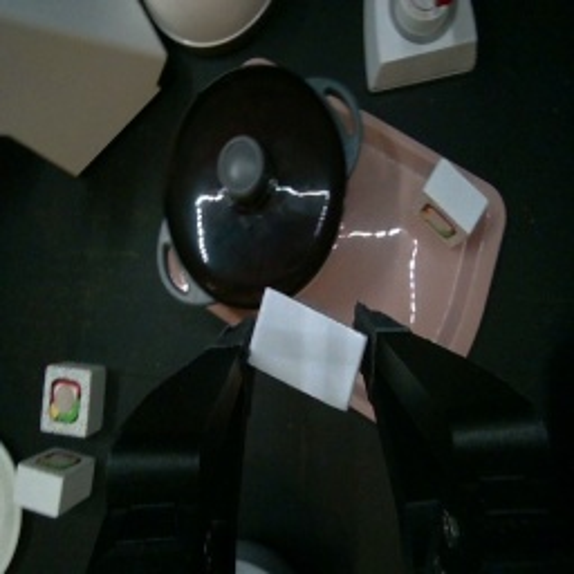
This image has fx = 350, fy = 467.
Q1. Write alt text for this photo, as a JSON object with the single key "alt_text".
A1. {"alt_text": "Overhead view of a gripper holding a white block near a dark lidded pot and a pink tray, with small sushi-like toy pieces around them."}

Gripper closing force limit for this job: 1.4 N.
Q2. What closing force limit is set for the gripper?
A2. 1.4 N

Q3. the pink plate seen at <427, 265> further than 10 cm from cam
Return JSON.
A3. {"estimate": true}

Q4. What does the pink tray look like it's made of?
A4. Smooth, shiny plastic

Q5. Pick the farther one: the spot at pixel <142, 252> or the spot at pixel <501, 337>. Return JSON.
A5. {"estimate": "spot at pixel <142, 252>"}

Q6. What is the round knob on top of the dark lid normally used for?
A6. It is used to grip the lid and lift it off the pot.

